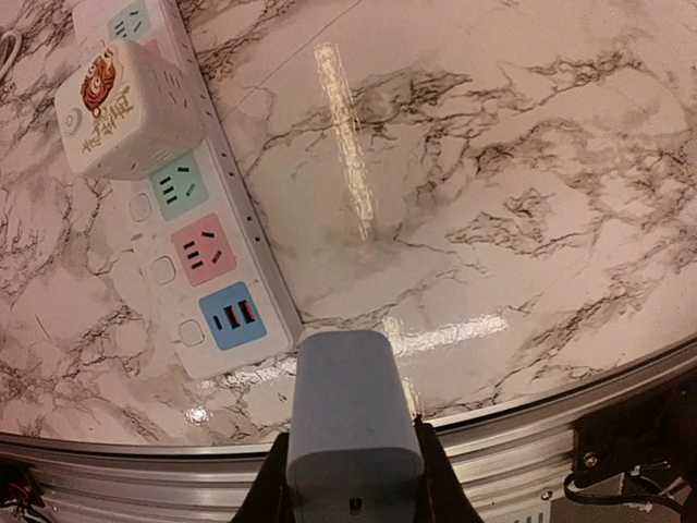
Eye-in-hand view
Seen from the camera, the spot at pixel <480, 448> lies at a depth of 23.5 cm.
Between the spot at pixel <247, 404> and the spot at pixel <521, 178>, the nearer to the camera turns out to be the spot at pixel <521, 178>.
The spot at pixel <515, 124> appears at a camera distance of 20.5 cm.
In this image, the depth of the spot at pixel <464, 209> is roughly 21.6 cm.
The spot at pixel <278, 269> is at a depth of 23.4 cm.
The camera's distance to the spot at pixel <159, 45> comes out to 19.3 cm.
